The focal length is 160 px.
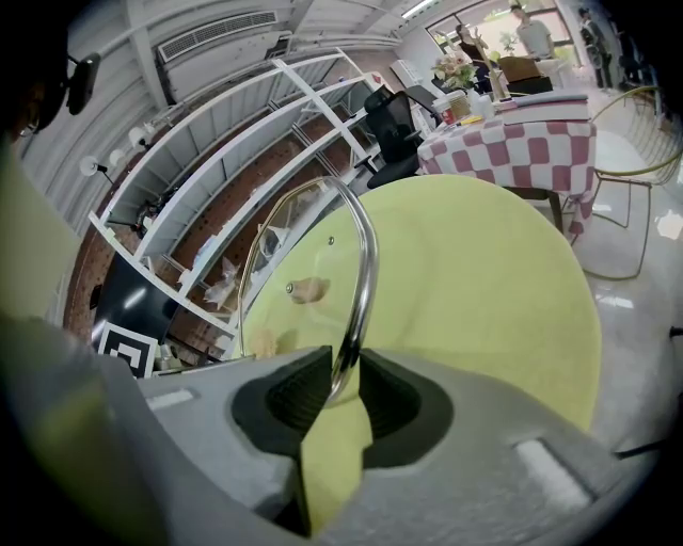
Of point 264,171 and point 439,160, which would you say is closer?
point 439,160

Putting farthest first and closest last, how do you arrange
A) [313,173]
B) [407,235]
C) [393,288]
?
[313,173] → [407,235] → [393,288]

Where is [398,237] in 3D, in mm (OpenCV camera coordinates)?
(69, -36, 200)

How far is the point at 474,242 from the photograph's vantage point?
12.3 centimetres

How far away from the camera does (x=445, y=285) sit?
12.2 cm

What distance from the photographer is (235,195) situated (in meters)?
1.42

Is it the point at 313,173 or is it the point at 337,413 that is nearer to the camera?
the point at 337,413

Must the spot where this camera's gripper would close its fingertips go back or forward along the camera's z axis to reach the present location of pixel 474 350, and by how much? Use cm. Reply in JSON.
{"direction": "back", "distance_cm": 2.7}

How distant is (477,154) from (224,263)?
1.57 metres

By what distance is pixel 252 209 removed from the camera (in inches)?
55.44

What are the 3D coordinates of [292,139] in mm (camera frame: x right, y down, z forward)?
(-648, -1567, 1640)

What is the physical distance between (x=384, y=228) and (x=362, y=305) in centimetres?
16.1

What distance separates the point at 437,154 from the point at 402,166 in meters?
0.76

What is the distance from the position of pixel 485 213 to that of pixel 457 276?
0.08 meters

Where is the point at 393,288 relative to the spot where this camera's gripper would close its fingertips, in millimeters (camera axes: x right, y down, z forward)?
(56, -29, 51)

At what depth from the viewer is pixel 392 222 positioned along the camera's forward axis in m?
0.23

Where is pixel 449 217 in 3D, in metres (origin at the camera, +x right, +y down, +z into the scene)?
(0.119, -0.055, 0.160)

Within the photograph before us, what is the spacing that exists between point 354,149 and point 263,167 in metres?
1.03

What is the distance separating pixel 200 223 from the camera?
1.25 metres

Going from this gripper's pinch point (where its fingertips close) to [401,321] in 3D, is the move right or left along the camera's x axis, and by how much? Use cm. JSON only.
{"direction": "right", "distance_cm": 5.6}

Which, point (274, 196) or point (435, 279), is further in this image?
point (274, 196)

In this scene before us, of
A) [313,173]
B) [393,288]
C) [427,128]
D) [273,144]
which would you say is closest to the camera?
[393,288]

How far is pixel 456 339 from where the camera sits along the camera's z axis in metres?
0.09

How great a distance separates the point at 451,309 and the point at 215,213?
194.3 cm

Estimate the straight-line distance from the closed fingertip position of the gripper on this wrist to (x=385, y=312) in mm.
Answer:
61

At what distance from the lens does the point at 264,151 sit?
4.810 feet

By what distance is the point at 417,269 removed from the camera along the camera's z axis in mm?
151
